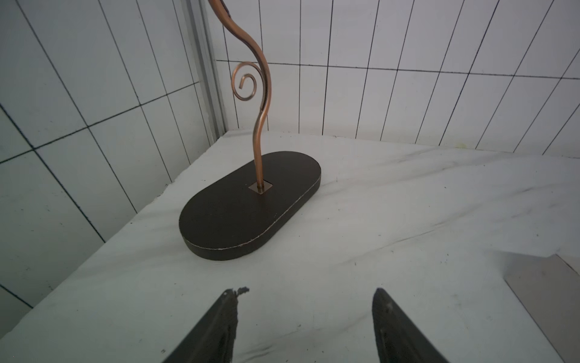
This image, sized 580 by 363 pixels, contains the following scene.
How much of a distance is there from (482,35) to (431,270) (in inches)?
15.55

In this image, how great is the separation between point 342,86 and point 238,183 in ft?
0.976

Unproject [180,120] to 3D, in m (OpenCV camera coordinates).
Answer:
(-0.240, -0.116, 0.411)

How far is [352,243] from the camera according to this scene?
229 millimetres

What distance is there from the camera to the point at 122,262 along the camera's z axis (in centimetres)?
20.1

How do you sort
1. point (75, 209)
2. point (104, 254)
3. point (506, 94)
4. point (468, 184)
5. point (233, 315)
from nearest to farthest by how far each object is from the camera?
1. point (233, 315)
2. point (104, 254)
3. point (75, 209)
4. point (468, 184)
5. point (506, 94)

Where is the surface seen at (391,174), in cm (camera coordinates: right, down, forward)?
(15.0, -1.1, 33.3)

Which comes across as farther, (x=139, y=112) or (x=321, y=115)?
(x=321, y=115)

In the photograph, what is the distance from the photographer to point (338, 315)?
0.562ft

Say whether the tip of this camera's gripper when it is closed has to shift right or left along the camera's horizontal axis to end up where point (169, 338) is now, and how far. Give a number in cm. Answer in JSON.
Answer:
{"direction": "left", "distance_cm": 10.0}

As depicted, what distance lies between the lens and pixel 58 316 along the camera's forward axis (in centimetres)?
16.5

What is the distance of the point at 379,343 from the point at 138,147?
0.395 m

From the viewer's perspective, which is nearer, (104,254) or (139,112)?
(104,254)

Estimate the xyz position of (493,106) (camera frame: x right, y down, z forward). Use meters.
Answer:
(0.384, -0.140, 0.401)

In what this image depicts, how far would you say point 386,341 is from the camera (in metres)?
0.078

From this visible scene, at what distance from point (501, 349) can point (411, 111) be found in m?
0.388

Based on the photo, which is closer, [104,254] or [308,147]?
[104,254]

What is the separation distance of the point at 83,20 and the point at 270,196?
296 millimetres

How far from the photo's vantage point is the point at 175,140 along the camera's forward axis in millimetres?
399

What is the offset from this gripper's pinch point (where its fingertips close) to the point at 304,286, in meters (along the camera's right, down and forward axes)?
(0.005, 0.041, 0.094)

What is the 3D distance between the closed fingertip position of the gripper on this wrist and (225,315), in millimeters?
33

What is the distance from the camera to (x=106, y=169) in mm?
280

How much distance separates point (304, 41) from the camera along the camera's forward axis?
0.394 m

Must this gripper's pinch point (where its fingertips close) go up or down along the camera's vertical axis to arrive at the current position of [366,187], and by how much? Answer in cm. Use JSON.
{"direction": "up", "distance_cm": 4.3}

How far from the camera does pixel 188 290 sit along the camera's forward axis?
18.3cm

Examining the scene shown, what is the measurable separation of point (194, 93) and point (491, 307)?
22.01 inches

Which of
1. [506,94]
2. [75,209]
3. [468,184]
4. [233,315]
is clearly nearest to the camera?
[233,315]
